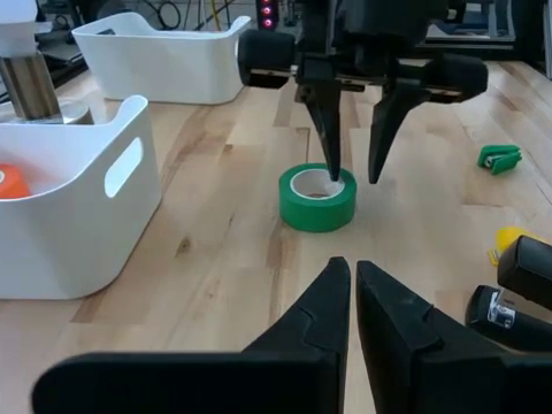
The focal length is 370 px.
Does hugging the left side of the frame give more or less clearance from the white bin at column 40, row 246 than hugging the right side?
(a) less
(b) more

(a)

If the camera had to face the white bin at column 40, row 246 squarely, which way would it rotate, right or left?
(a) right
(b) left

(b)

